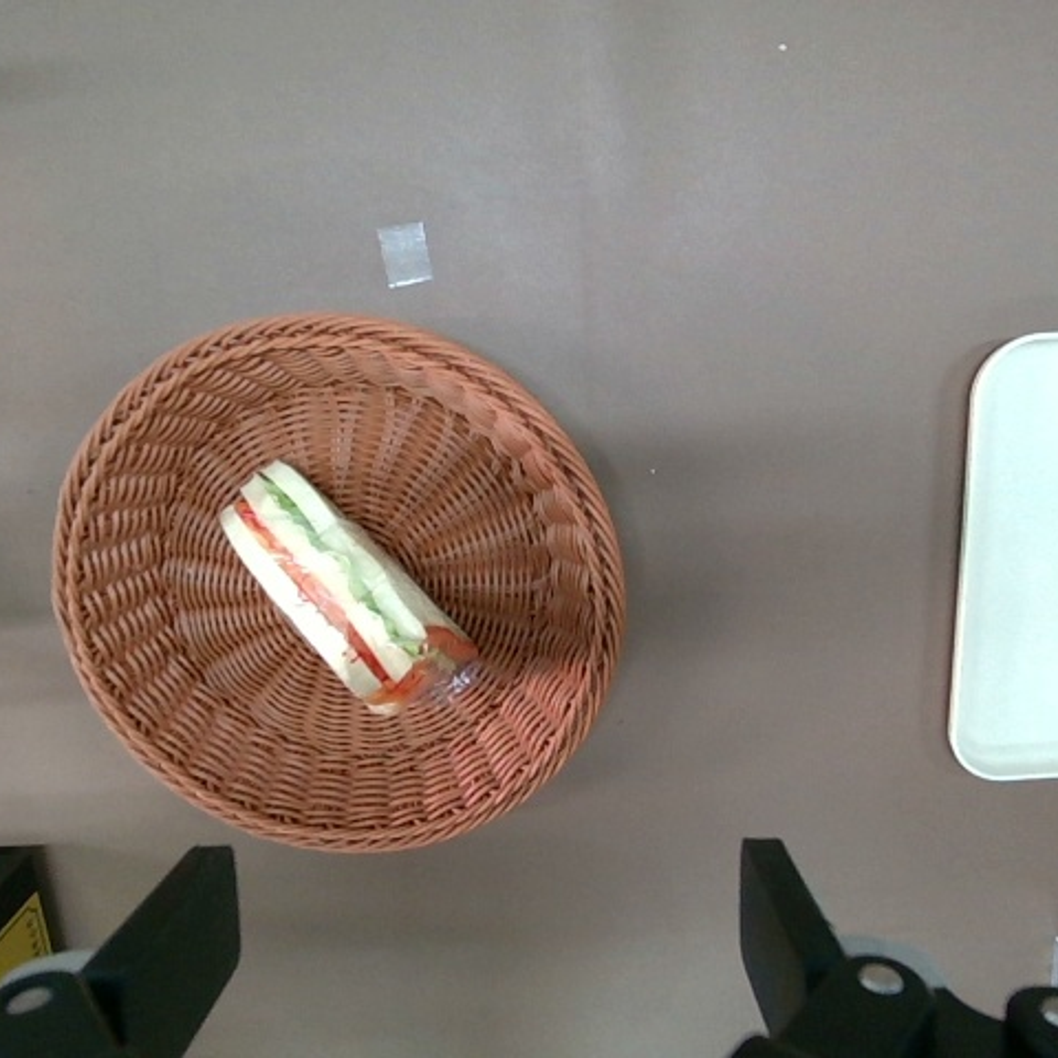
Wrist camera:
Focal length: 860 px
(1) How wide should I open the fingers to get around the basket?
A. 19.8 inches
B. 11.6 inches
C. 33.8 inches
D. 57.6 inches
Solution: B
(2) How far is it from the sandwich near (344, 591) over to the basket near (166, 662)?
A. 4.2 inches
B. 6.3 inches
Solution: B
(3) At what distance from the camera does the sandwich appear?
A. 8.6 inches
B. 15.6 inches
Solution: B
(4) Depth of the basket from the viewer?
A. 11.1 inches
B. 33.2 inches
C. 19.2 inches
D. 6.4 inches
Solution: C
